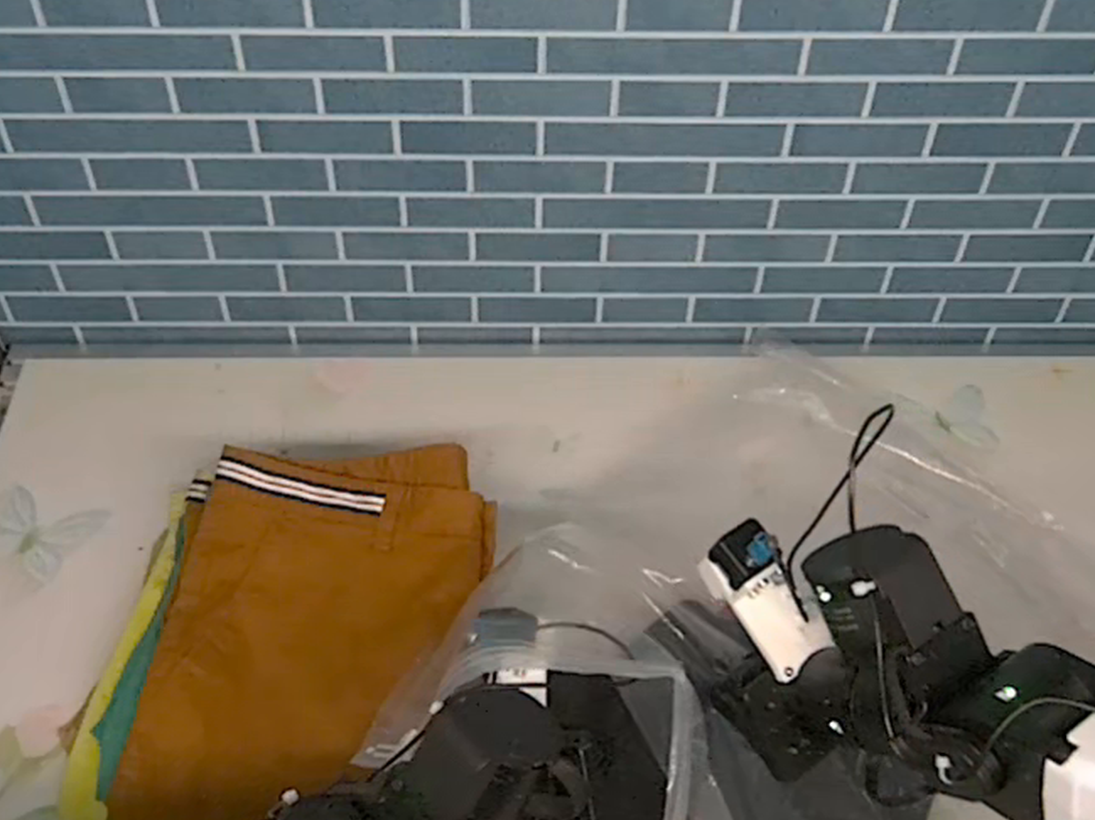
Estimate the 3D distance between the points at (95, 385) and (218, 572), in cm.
37.7
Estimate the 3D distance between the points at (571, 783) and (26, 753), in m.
0.520
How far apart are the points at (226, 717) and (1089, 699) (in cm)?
55.7
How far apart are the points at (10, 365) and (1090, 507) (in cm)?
104.4
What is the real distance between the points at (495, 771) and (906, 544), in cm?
24.2
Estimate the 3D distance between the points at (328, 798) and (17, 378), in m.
0.725
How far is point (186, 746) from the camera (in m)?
0.854
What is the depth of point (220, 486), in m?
0.951
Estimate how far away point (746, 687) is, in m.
0.733
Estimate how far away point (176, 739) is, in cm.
85.8
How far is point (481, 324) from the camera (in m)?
1.254
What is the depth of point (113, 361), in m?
1.243
